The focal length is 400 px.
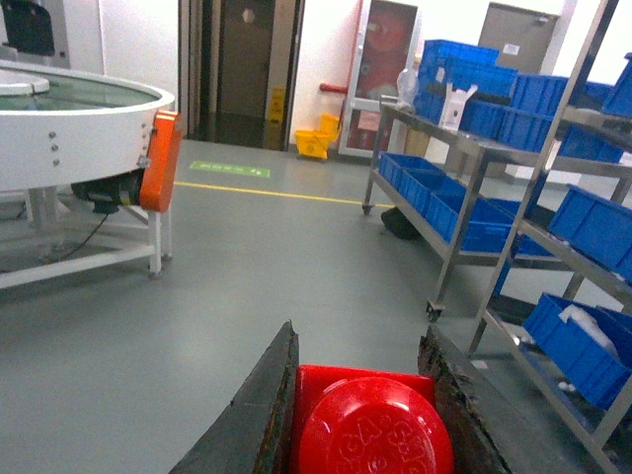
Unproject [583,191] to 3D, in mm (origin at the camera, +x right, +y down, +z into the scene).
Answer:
(885, -187, 1337)

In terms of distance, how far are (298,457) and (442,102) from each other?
2.541m

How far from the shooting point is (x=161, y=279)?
2.002 meters

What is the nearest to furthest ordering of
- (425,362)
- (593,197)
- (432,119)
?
(425,362) → (593,197) → (432,119)

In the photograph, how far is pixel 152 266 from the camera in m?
1.984

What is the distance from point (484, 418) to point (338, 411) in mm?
25

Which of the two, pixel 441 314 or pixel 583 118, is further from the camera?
pixel 441 314

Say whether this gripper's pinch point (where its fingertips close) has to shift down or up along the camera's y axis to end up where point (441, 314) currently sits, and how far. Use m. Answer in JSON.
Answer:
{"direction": "down", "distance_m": 0.346}

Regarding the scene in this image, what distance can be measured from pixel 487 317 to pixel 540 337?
0.723ft

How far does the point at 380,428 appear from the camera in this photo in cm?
6.8

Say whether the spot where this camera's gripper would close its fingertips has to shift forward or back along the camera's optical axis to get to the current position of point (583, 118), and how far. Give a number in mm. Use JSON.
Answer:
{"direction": "forward", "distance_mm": 1182}

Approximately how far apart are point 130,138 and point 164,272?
77.0cm

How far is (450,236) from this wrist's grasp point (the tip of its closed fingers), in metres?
1.989

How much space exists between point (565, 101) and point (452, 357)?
1.615m

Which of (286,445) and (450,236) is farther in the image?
(450,236)

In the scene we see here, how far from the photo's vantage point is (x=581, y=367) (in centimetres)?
133.3

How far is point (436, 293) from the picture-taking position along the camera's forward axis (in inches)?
78.83

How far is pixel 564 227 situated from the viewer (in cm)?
139.5

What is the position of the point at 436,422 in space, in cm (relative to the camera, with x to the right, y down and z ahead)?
(2.1, 3.3, 7.3)

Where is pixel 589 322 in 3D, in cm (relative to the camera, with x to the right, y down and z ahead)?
(93.5, 26.9, 138.1)

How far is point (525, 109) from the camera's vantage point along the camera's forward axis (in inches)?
74.06

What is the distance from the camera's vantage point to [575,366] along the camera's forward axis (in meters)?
1.359

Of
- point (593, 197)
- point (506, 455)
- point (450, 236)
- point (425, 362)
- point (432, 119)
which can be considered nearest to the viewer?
point (506, 455)

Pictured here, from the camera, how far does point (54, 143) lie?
4.223 feet

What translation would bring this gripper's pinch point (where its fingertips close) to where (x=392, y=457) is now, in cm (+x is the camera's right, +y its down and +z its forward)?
(0.3, 1.2, -3.6)

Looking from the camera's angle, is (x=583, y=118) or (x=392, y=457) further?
(x=583, y=118)

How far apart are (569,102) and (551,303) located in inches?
29.00
